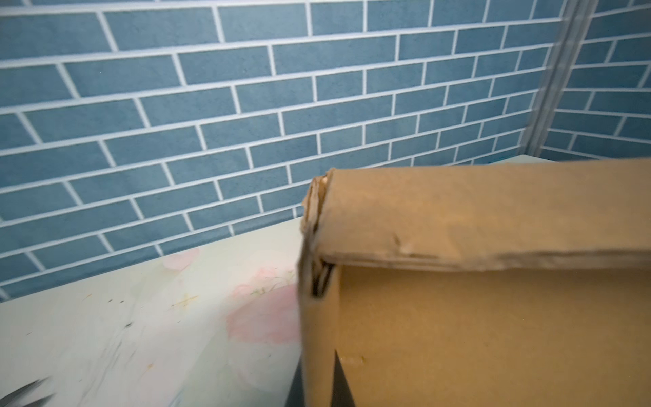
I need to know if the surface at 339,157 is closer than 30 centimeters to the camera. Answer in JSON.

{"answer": false}

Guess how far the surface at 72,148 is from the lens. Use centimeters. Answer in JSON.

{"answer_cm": 29.9}

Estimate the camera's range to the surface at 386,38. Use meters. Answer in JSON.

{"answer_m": 0.382}

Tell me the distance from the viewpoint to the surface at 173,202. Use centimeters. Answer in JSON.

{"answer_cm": 37.4}

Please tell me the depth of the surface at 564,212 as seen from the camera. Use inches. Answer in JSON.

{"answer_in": 2.6}

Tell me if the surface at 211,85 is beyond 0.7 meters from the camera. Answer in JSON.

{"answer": false}

